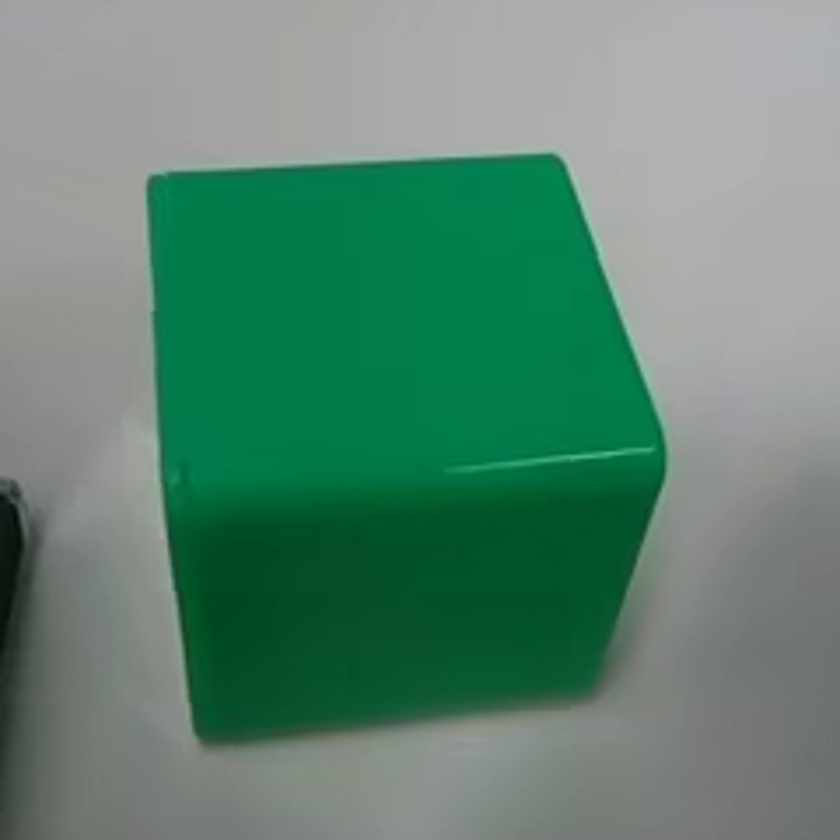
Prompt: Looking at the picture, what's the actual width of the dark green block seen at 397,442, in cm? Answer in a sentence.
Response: For the dark green block seen at 397,442, the width is 3.0 centimetres.

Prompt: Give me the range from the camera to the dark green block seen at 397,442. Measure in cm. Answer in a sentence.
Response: The camera is separated from the dark green block seen at 397,442 by 8.0 centimetres.

